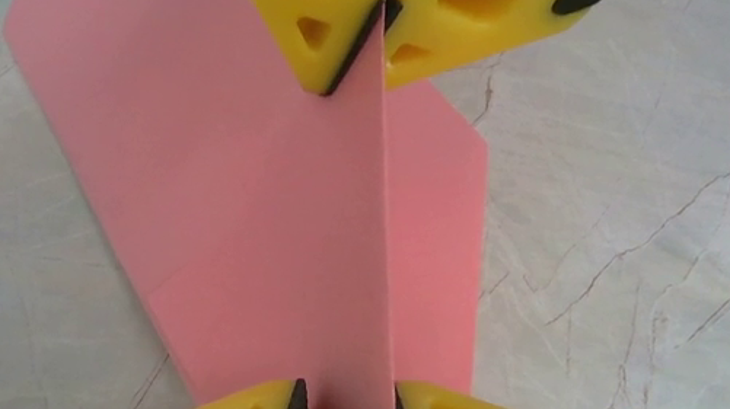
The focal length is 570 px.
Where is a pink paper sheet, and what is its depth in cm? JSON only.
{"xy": [248, 277], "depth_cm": 12.6}
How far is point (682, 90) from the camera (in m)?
0.17
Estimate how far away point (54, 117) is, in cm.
15.2
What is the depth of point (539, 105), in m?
0.17
